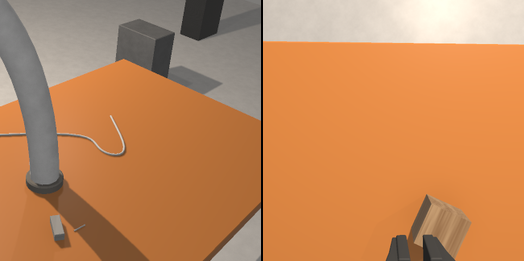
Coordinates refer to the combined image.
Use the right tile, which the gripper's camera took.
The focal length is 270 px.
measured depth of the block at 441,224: 0.275 meters.
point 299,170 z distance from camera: 0.319 meters.
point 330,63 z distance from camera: 0.318 meters.
